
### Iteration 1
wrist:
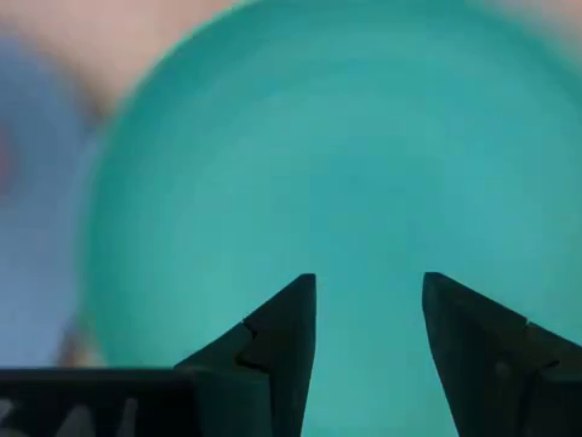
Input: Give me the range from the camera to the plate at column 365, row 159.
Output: 192 mm or so.

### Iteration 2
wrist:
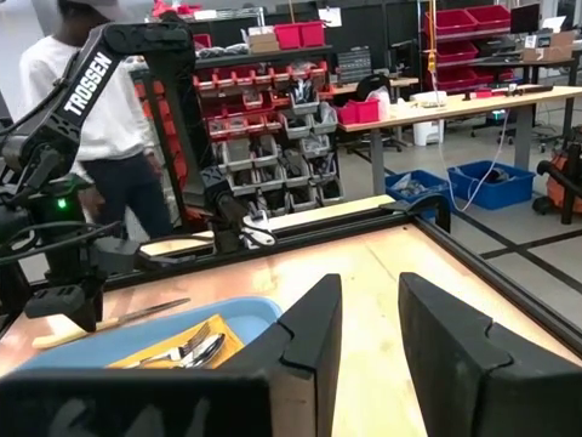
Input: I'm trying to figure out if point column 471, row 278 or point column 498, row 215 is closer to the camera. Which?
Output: Should be point column 471, row 278.
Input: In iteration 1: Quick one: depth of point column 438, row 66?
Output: Close to 178 mm.
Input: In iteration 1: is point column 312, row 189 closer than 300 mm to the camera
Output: yep
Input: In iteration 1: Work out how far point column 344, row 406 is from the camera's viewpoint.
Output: 223 mm from the camera.
